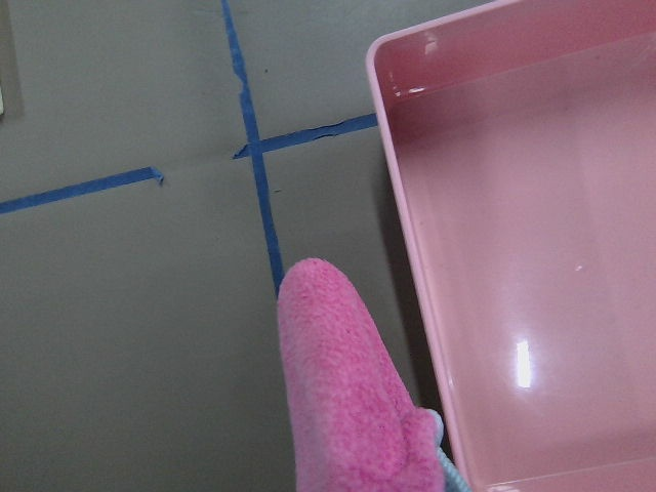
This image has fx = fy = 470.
> Depth check: which is nearer the camera, the surface at (632, 212) or the surface at (112, 251)?
the surface at (632, 212)
> depth from camera for the surface at (186, 269)
Use centimeters. A rough figure will do. Say it as you would aloud.
thirty-nine centimetres
> Guess how far the surface at (423, 93) is from the lens. Use centimeters. A rough figure will do. Say it as you would aloud.
thirty-six centimetres
> What is the true 3D distance from the surface at (186, 269) to the surface at (423, 93), in centimeters? A rough figure will do. Say it as you would aloud.
twenty-three centimetres
> Determine whether the surface at (271, 353) is positioned at a distance of less than 78 centimetres from the camera. Return a boolean.
true
